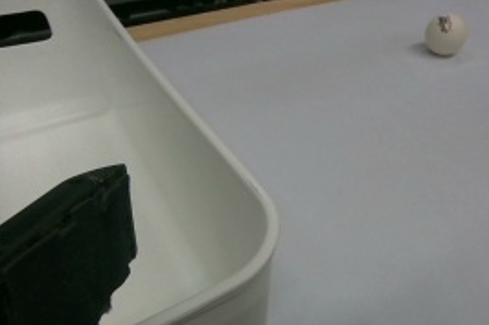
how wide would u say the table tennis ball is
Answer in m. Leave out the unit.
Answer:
0.038
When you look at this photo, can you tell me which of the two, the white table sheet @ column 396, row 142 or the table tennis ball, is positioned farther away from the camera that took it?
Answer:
table tennis ball
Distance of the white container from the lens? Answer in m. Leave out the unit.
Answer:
0.294
